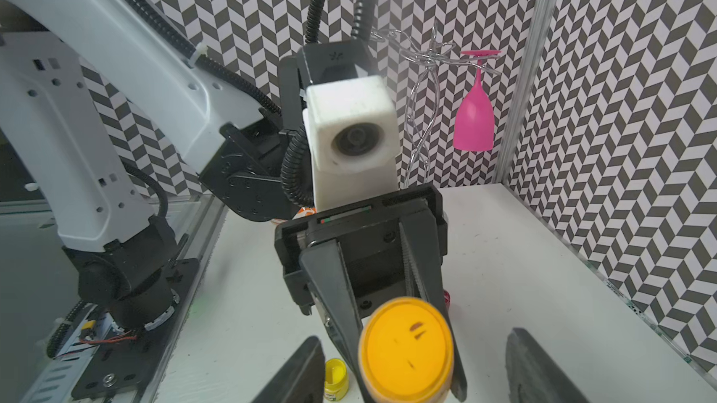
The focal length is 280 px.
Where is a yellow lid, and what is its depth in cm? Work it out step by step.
Position in the image: (407, 341)
Opposite edges: (365, 328), (449, 374)
Size in pixels = sqrt((449 - 365)^2 + (374 - 328)^2) = 96 px
Real size ≈ 3.1 cm
Distance from the camera = focal length * real size / size in pixels = 280 * 3.1 / 96 = 9.0 cm
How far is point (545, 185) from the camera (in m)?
0.689
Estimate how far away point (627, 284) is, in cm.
50.4
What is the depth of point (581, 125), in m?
0.582
